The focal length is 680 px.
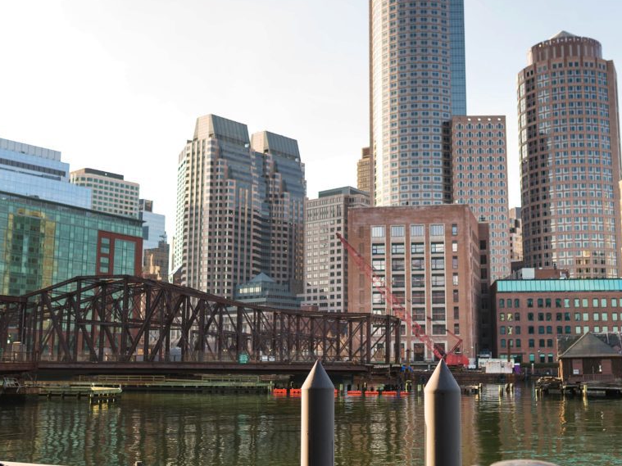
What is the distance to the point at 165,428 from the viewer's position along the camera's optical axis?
189 feet

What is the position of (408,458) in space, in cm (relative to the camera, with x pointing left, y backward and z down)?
(-571, -3918, 1320)

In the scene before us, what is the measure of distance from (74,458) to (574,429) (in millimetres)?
37788

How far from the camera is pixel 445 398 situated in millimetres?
13651

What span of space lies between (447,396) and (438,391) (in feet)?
0.65

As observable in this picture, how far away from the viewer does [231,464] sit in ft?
124

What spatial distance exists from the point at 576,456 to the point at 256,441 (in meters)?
21.8

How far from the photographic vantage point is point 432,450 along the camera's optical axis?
44.2ft

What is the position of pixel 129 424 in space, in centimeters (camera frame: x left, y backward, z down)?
(1626, -6149, 1723)

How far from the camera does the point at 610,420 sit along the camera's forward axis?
199ft

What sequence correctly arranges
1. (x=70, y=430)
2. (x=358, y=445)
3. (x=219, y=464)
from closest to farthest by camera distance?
(x=219, y=464)
(x=358, y=445)
(x=70, y=430)

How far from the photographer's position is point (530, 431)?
2081 inches

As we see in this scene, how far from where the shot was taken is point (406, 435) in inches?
2012

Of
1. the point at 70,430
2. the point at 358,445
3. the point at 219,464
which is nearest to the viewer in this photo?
the point at 219,464

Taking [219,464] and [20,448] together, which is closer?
[219,464]

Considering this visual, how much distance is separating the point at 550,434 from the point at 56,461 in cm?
3465

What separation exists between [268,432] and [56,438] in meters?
15.8

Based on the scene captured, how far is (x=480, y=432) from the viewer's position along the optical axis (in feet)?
172

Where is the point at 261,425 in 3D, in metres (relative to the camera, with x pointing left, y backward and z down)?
(4.42, -60.53, 17.22)

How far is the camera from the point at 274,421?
64036 mm

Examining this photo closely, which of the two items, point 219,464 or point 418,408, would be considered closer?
point 219,464

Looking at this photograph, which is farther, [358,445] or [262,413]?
[262,413]

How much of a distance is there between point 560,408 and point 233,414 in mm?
36559
